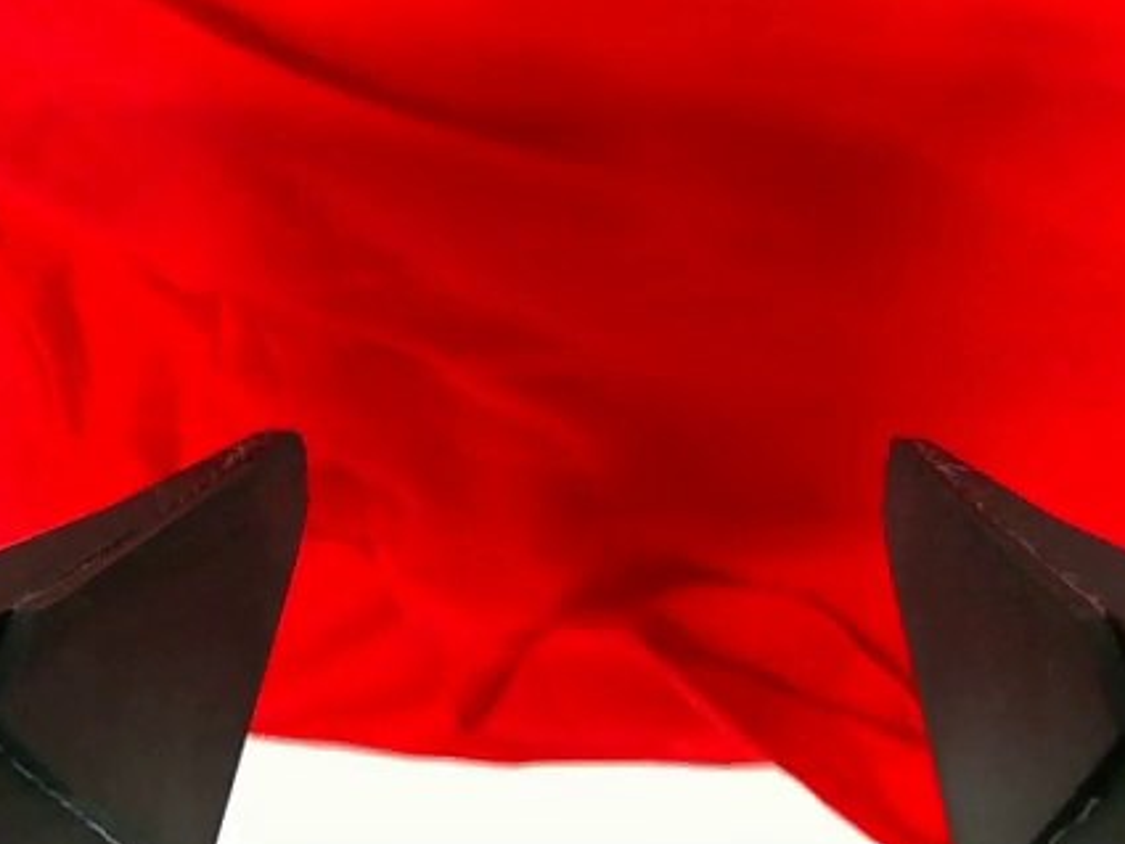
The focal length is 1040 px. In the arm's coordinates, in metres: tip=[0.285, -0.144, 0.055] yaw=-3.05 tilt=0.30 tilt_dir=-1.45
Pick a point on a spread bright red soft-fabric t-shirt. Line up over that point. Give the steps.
Spread bright red soft-fabric t-shirt: at (673, 175)
Where the gripper would land: (600, 306)
Error right in the image ≈ 0.012 m
Error up in the image ≈ 0.025 m
Image right, in the arm's axes = (cos(yaw), sin(yaw)) = (cos(-3.05), sin(-3.05)) = (-0.996, -0.091)
Image up, in the arm's axes = (-sin(yaw), cos(yaw)) = (0.091, -0.996)
Move = error right × image right + error up × image up = 0.012 × (-0.996, -0.091) + 0.025 × (0.091, -0.996) = (-0.010, -0.026) m
Target = tip + move = (0.285, -0.144) + (-0.010, -0.026) = (0.275, -0.170) m
Distance to move = √((-0.010)² + (-0.026)²) = 0.028 m
Lined up before moving (within 0.02 m)? 0.028 ≥ 0.02, so no
